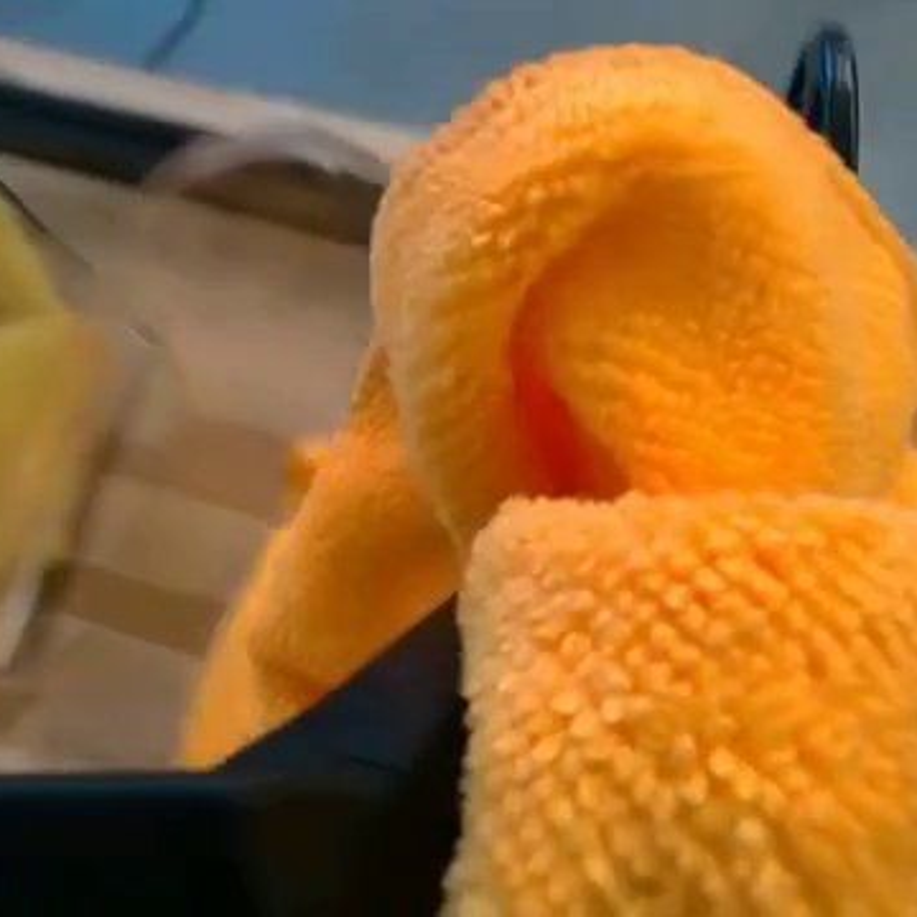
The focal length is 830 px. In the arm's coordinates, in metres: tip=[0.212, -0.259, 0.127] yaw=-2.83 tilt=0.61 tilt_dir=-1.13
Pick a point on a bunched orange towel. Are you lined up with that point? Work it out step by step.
Bunched orange towel: pixel (681, 304)
Going straight down, the gripper lands at: (647, 599)
Offset right in the picture ≈ 0.005 m
Offset up in the picture ≈ 0.028 m
Picture right, in the arm's axes = (cos(yaw), sin(yaw)) = (cos(-2.83), sin(-2.83)) = (-0.952, -0.307)
Picture up, in the arm's axes = (-sin(yaw), cos(yaw)) = (0.307, -0.952)
Move = offset right × picture right + offset up × picture up = 0.005 × (-0.952, -0.307) + 0.028 × (0.307, -0.952) = (0.004, -0.028) m
Goal = tip + move = (0.212, -0.259) + (0.004, -0.028) = (0.216, -0.287) m
Distance to move = √(0.004² + (-0.028)²) = 0.028 m
Lined up (within 0.02 m)? 0.028 ≥ 0.02, so no
